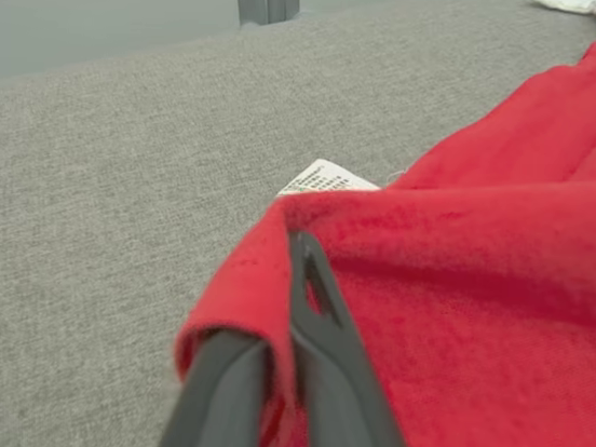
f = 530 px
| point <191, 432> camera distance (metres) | 0.062 |
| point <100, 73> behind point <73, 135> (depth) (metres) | 0.056 |
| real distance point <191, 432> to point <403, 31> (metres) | 0.271 |
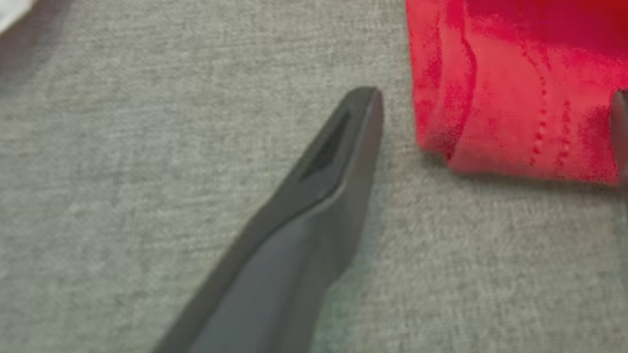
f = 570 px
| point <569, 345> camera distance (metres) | 0.088 |
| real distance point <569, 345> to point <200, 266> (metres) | 0.061 |
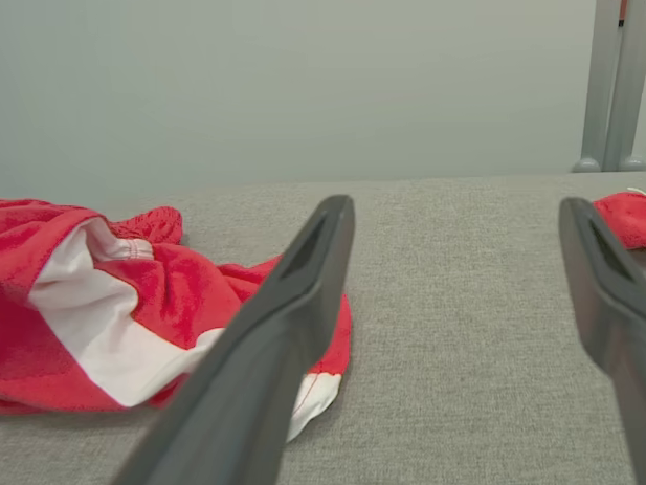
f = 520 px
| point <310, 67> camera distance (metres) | 0.676 |
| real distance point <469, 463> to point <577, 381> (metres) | 0.063 |
